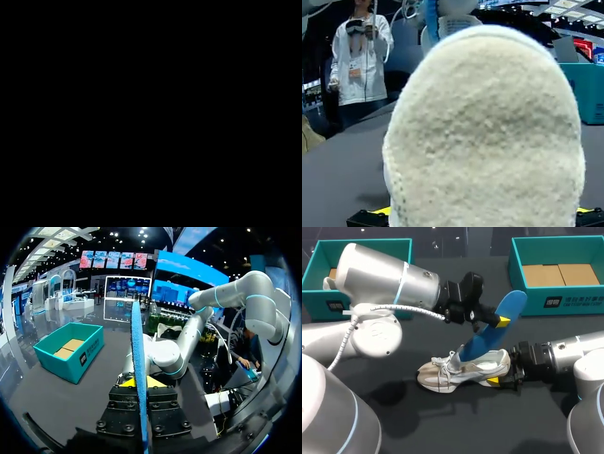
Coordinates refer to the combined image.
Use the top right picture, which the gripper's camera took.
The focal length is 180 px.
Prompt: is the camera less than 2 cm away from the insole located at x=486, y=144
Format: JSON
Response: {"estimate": false}

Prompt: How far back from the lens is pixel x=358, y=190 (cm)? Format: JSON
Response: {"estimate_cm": 18.0}

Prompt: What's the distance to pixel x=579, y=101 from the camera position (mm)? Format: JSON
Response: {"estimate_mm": 370}

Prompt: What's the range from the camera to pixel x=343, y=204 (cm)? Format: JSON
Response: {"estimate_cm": 15.5}

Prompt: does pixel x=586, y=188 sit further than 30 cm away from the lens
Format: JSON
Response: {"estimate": false}

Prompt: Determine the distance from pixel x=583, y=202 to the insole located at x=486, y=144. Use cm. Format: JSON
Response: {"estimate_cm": 15.1}

